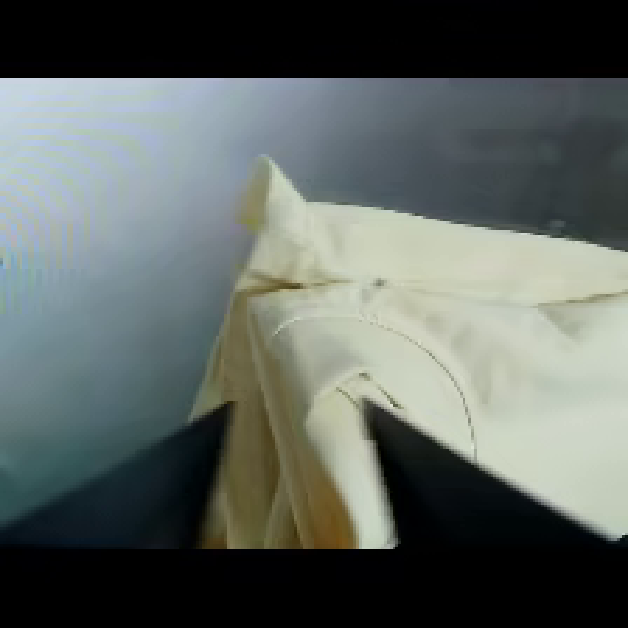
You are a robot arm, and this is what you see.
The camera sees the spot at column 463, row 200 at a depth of 11.1 in.
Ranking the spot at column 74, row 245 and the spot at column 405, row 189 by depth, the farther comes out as the spot at column 405, row 189.
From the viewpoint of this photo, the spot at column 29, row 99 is 7.2 in away.
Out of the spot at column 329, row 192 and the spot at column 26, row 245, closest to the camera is the spot at column 26, row 245.
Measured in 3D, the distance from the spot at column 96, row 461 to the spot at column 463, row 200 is 7.0 in.
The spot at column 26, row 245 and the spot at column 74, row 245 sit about 0.5 in from each other.
